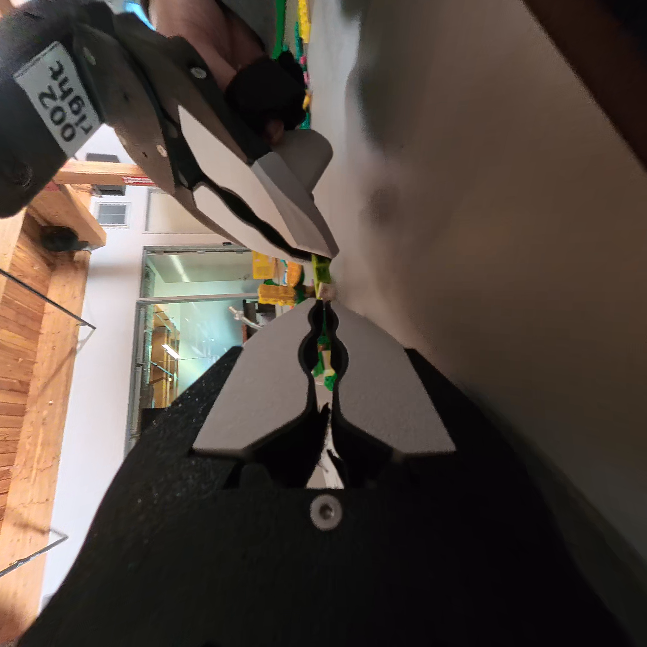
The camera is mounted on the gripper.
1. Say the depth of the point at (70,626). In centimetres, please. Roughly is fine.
4 centimetres
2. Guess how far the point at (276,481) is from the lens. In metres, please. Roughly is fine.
0.09 metres
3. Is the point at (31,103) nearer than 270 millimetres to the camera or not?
Yes
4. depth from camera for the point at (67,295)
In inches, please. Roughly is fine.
148 inches
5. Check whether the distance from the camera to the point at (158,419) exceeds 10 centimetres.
No
